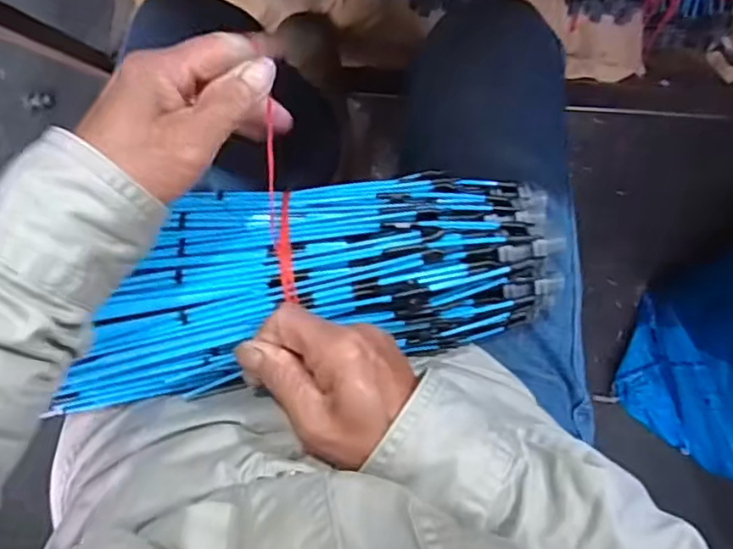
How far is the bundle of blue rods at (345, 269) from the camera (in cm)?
36.5
